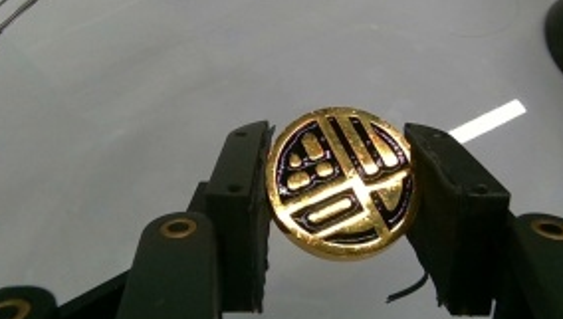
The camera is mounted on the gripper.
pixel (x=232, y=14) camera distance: 21.5 centimeters
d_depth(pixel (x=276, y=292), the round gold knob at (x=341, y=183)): 7.4 centimeters
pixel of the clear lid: no clear lid in this image
